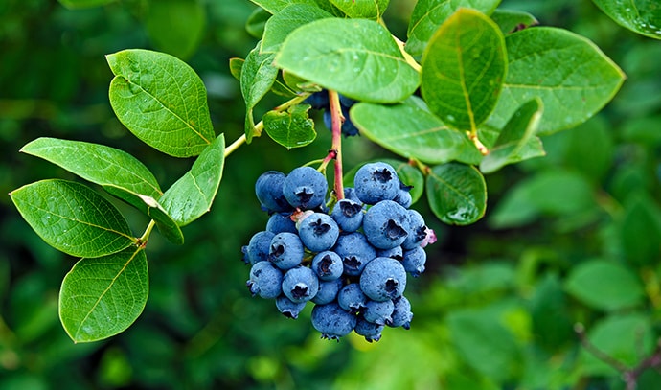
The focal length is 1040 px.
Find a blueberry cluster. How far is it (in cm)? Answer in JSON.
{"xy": [339, 249], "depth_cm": 32.6}
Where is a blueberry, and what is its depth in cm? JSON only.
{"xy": [386, 224], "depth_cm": 32.0}
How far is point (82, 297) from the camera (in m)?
0.334
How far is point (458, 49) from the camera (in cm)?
29.9
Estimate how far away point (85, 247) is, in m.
0.336
